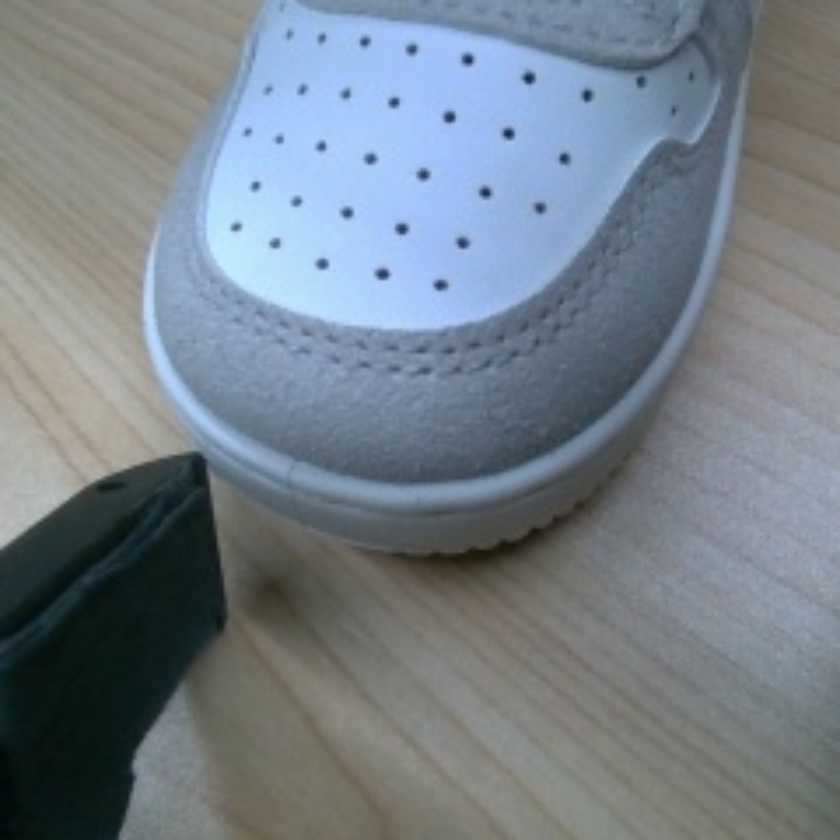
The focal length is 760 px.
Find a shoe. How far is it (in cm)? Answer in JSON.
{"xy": [435, 253], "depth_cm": 8.3}
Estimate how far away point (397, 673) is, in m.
0.10
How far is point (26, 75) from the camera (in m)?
0.15
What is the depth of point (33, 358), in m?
0.12
